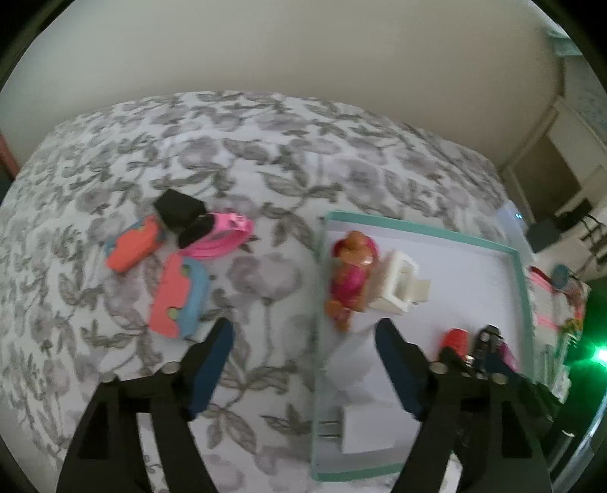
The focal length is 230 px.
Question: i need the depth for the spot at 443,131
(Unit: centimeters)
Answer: about 37 centimeters

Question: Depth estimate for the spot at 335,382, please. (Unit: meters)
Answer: about 0.15 meters

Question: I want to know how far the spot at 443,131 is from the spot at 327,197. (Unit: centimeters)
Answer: about 36 centimeters

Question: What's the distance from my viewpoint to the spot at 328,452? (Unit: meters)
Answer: about 0.14 meters

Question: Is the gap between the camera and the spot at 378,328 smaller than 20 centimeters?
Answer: yes

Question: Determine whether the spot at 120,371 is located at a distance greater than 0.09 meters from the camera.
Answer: yes

